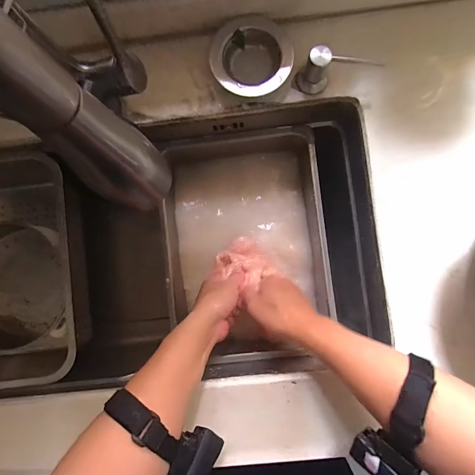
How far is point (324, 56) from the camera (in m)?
0.367
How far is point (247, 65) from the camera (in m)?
0.394
